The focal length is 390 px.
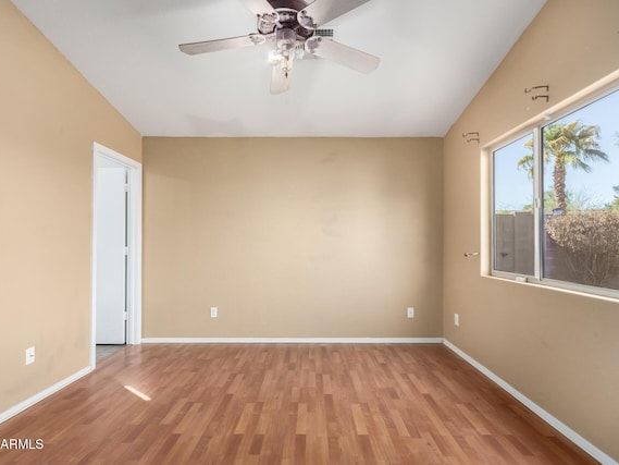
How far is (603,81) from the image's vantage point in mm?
2064

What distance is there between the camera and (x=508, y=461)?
1995 mm

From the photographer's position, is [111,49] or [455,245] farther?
[455,245]

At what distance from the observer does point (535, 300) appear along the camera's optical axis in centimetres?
263

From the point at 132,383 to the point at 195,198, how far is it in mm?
2099

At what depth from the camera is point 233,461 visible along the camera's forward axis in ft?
6.60

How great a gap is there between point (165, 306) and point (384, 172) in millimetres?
2955

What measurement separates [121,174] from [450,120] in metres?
3.70

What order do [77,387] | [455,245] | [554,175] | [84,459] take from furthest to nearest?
[455,245] → [77,387] → [554,175] → [84,459]

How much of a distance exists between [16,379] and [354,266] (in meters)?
3.14

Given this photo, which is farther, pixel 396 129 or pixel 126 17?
pixel 396 129

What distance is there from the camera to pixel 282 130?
436 cm

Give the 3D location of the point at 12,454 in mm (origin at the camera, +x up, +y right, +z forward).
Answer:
(-1193, -1596, 2107)

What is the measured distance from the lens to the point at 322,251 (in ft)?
14.7

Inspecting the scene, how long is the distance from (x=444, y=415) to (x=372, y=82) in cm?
273

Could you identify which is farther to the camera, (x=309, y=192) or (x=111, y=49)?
(x=309, y=192)

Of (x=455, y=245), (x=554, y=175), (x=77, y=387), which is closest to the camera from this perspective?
(x=554, y=175)

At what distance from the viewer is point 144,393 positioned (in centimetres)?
296

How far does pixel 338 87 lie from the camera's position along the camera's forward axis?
140 inches

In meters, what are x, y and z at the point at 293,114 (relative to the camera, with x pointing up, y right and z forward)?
(1.22, -0.17, 4.04)

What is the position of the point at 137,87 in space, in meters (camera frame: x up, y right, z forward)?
(1.32, -1.57, 3.57)

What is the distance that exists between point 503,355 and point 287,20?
284 cm

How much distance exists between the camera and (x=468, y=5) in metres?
2.57
